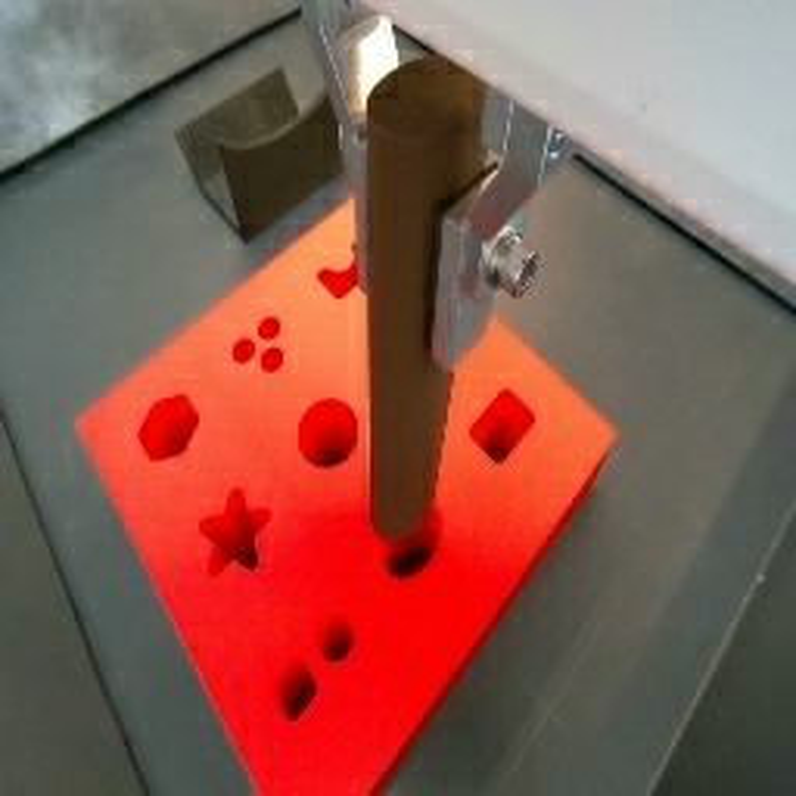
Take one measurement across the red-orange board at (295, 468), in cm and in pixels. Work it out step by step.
Physical span ≈ 22.8 cm
Edge pixels: (172, 345), (474, 646)
Apparent span = √((474 - 172)² + (646 - 345)²) = 426 px
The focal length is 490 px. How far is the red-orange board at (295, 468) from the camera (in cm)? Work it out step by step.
Depth = focal length × physical span / apparent span = 490 × 22.8 / 426 = 26.2 cm
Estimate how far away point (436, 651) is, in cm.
23.0
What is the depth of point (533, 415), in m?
0.286
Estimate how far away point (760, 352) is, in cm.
36.2
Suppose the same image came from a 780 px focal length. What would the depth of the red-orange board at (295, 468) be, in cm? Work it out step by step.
Depth = focal length × physical span / apparent span = 780 × 22.8 / 426 = 41.7 cm
